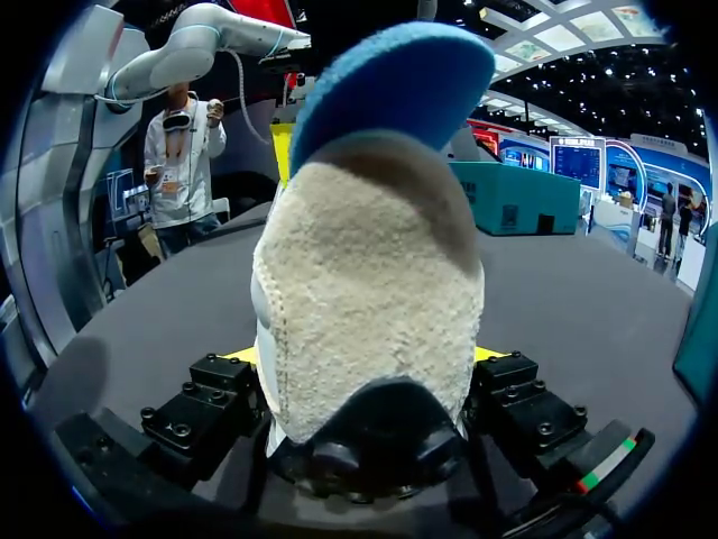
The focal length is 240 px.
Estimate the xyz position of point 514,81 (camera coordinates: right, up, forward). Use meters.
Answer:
(3.768, 4.433, 3.800)

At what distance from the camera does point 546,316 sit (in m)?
0.169

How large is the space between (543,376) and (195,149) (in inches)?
58.25

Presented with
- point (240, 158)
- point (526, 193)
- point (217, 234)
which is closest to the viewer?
point (526, 193)

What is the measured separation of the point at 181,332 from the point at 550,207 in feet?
2.102

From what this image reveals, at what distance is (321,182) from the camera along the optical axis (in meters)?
0.056

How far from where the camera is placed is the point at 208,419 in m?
0.043

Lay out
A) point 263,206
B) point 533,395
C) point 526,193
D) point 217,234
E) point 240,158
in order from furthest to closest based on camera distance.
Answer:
point 240,158 > point 263,206 > point 217,234 > point 526,193 > point 533,395

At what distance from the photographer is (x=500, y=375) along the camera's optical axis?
0.205 ft

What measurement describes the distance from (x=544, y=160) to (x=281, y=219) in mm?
7579

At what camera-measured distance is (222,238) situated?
1.437 ft

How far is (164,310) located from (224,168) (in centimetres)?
271.3

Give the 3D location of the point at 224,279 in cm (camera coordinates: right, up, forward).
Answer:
(-17.4, -2.6, 26.2)

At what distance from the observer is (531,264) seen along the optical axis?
0.279 metres

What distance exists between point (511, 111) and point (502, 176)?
22.274 feet

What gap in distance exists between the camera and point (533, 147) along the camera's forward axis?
15.721ft

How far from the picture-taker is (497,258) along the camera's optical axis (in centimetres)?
30.4

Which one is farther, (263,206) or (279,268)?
(263,206)

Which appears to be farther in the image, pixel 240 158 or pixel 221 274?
pixel 240 158

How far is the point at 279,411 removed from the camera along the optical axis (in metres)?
0.054

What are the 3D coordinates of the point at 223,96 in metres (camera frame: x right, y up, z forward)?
(-1.848, 2.139, 2.184)

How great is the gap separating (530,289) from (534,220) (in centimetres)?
27.5

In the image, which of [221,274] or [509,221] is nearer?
[221,274]
